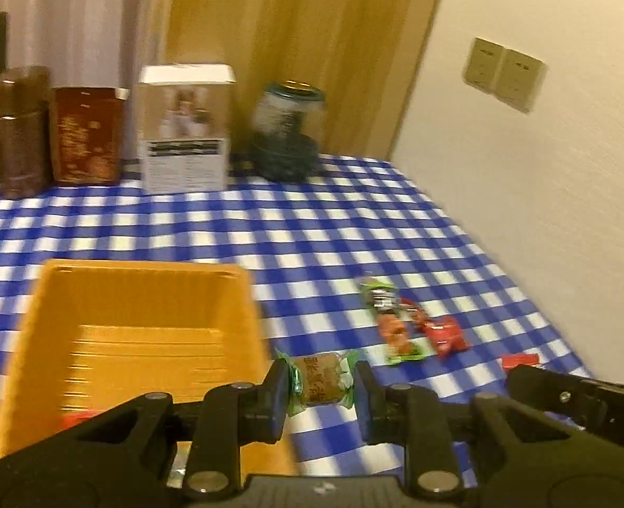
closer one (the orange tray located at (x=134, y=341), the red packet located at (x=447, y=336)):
the orange tray
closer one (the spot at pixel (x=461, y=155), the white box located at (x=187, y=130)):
the white box located at (x=187, y=130)
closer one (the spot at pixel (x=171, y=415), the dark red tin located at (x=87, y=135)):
the spot at pixel (x=171, y=415)
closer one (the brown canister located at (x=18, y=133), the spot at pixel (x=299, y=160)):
the brown canister located at (x=18, y=133)
